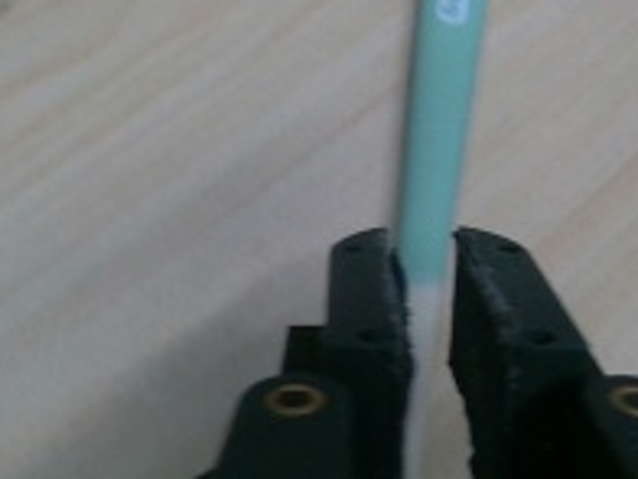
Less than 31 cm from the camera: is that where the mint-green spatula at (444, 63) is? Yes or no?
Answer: Yes
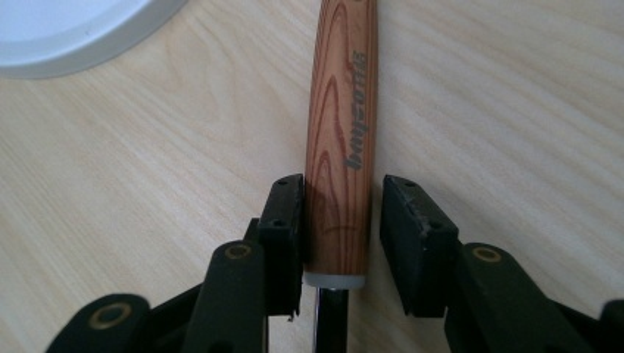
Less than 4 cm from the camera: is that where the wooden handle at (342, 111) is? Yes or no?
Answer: No
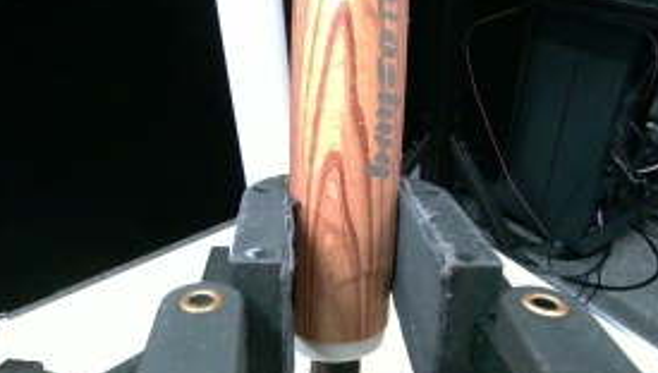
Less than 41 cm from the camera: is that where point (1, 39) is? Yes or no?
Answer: No
